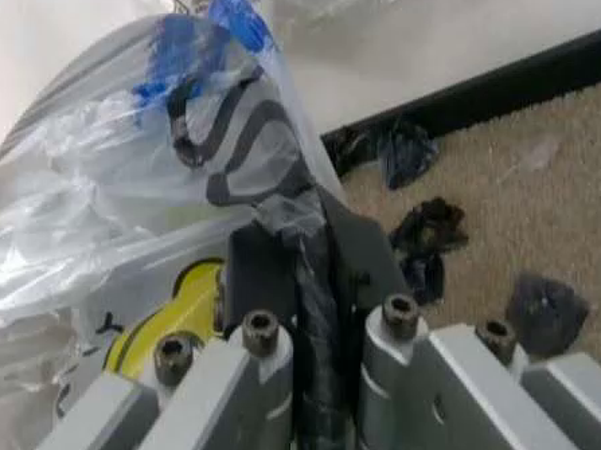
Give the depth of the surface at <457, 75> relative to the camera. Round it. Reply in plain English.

I'd estimate 0.52 m.

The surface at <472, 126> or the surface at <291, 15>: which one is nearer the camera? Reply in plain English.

That would be the surface at <291, 15>.

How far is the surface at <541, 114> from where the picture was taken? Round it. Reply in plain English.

0.52 m or so.

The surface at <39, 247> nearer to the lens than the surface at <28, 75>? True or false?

true

